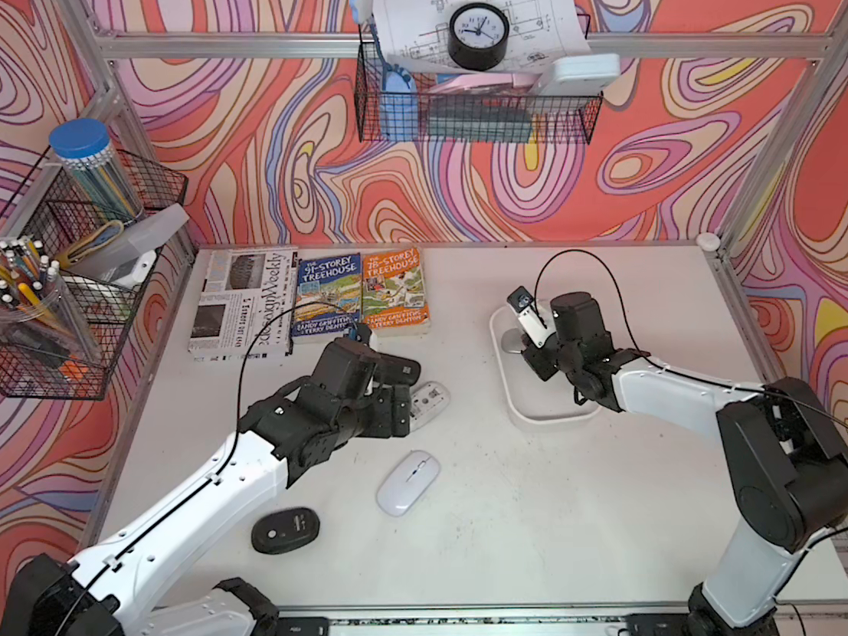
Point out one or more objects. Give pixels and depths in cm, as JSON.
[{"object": "black round mouse", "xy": [284, 530], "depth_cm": 82.2}]
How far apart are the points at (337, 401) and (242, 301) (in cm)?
55.5
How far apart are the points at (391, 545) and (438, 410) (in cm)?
22.6
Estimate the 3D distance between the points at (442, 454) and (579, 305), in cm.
35.4
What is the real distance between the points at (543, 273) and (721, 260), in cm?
65.6
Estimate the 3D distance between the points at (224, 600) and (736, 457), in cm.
56.1
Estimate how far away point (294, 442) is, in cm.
54.6
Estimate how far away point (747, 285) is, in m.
1.207
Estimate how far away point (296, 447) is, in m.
0.542
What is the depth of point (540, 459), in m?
0.922
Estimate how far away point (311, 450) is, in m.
0.555
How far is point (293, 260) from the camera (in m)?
1.146
